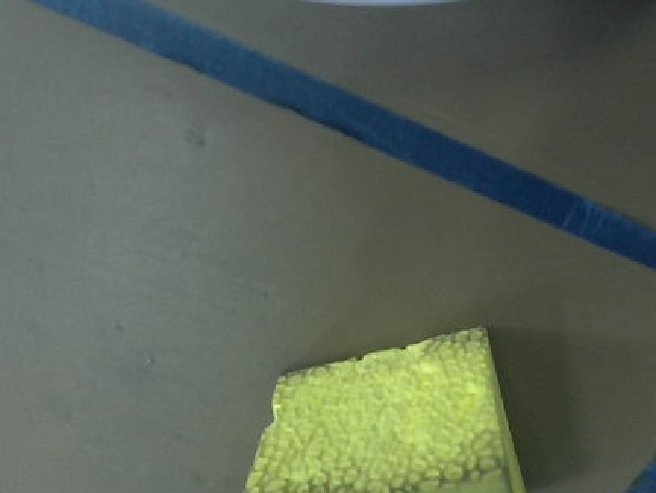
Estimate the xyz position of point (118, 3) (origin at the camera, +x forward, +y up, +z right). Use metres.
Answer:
(0.163, 0.054, -0.046)

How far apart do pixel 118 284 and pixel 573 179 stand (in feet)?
0.40

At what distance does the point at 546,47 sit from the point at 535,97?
0.01 metres

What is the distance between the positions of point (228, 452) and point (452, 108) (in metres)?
0.12

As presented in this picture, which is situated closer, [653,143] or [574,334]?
[653,143]

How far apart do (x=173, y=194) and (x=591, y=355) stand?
4.68 inches

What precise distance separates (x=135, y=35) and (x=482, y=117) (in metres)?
0.08

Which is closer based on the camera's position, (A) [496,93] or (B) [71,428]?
(A) [496,93]

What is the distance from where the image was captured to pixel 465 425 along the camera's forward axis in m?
0.15

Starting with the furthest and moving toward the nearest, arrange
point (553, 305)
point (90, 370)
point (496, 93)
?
point (90, 370)
point (553, 305)
point (496, 93)

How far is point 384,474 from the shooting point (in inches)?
5.73

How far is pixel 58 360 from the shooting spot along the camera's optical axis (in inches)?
8.03

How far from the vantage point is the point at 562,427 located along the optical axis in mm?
197

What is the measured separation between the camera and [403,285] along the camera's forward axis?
184 mm

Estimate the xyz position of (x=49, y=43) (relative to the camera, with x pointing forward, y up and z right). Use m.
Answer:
(0.168, 0.046, -0.063)

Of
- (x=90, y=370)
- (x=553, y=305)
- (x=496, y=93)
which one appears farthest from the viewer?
(x=90, y=370)

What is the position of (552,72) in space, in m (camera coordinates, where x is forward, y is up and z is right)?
(0.158, 0.040, 0.051)

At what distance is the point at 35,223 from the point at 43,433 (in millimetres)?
68

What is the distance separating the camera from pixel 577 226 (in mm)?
172

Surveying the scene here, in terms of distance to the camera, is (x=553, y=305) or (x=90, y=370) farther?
(x=90, y=370)

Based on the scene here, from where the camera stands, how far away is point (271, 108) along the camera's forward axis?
6.64 inches

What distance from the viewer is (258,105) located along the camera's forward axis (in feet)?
0.55

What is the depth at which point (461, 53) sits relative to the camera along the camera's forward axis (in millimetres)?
159
